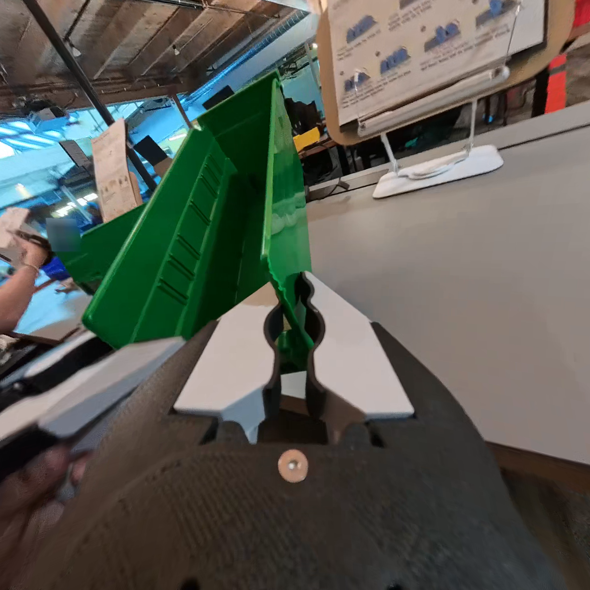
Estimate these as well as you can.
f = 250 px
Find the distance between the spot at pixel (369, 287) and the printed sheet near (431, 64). 37.6 centimetres
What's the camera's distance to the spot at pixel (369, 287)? 30.9 centimetres
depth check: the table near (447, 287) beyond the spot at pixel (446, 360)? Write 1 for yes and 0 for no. 1
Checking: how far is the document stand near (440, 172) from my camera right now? 50.1 centimetres
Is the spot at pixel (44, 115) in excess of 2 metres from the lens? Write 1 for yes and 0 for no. 1
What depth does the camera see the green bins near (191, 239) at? 20.4 centimetres
